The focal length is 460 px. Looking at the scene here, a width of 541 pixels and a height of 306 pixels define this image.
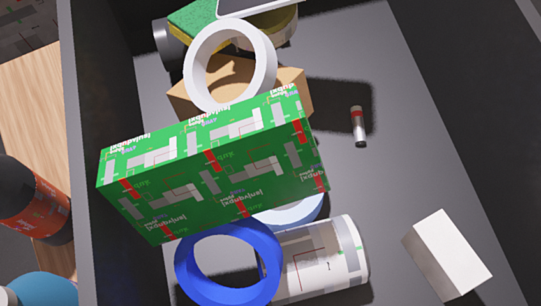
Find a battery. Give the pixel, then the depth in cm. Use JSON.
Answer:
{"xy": [358, 125], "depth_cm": 58.1}

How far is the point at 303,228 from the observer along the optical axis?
484 millimetres

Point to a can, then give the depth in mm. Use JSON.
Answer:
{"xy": [319, 259], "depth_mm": 458}

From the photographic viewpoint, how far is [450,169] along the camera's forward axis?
56.6cm

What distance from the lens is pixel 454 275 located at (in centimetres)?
45.3

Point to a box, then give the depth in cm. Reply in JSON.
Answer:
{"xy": [215, 167], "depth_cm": 35.2}

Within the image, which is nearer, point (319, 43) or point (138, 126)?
point (138, 126)

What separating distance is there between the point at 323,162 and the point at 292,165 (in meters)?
0.221

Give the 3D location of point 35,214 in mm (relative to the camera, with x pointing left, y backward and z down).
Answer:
(239, -472, 63)

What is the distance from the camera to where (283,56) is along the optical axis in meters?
0.647

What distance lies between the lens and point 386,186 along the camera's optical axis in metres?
0.562

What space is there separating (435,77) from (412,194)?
152 mm

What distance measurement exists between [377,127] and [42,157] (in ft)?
1.431

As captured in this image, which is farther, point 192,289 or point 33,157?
point 33,157

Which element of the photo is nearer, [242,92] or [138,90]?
[242,92]

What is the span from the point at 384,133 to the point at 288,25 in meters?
0.194

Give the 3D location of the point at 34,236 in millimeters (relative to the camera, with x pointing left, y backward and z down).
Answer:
(259, -509, 91)

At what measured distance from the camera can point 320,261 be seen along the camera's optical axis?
45.8cm

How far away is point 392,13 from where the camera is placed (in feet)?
2.191

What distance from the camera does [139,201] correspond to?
1.200 ft
